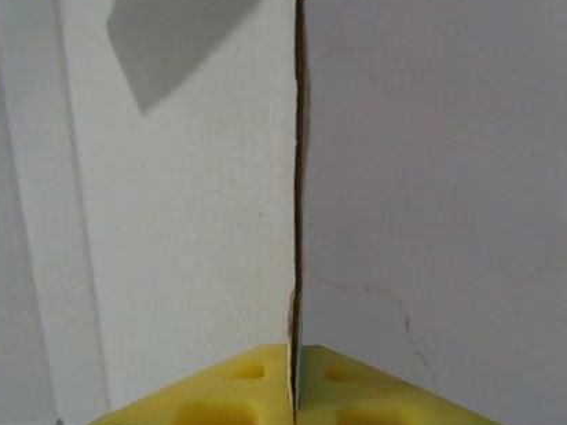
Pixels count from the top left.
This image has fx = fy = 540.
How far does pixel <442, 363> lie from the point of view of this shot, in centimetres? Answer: Approx. 36.6 centimetres.
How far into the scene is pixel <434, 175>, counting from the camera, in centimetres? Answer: Approx. 33.9 centimetres.
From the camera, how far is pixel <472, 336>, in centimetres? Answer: Approx. 37.2 centimetres.
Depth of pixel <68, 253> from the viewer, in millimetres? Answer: Approx. 215 millimetres.
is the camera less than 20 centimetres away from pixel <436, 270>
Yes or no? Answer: No.
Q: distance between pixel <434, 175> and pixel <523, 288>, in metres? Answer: Approx. 0.115 metres.
